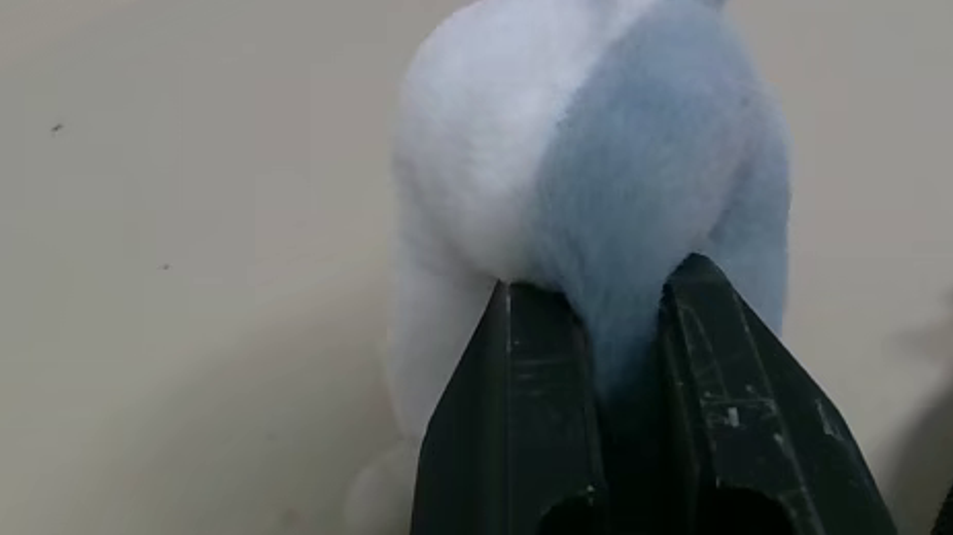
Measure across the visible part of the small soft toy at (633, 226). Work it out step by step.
Real size: about 5.1 cm
Edge pixels: (397, 195), (785, 246)
Size in pixels = sqrt((785 - 397)^2 + (246 - 195)^2) = 391 px
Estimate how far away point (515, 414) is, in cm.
6.4
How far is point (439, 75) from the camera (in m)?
0.09
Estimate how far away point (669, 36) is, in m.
0.09
